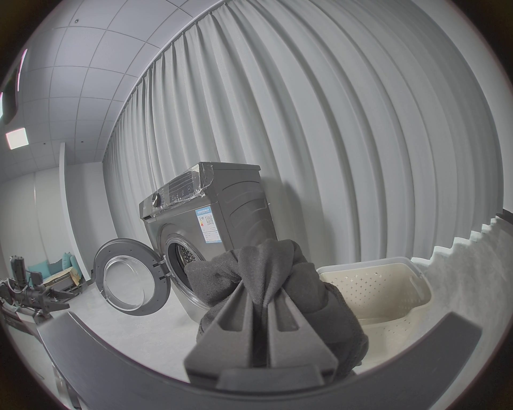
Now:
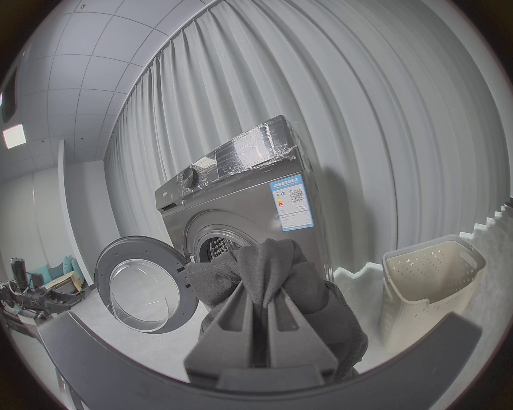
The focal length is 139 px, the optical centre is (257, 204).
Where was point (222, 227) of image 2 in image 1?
[178, 236]
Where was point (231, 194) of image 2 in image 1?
[178, 214]
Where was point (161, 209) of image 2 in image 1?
[143, 218]
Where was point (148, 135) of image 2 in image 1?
[141, 145]
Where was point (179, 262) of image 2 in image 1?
[155, 259]
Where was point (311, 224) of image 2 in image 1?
[220, 240]
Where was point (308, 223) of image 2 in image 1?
[218, 239]
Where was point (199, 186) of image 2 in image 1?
[161, 207]
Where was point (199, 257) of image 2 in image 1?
[169, 257]
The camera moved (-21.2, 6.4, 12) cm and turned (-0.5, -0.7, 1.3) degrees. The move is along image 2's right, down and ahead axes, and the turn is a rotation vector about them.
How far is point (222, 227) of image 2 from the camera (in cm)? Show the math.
Match in image 1: (178, 236)
Lens distortion: too large to triangulate
Depth by eye ≈ 39.9 cm
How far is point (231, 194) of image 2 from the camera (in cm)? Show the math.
Match in image 1: (178, 214)
Lens distortion: too large to triangulate
Depth by eye ≈ 33.8 cm
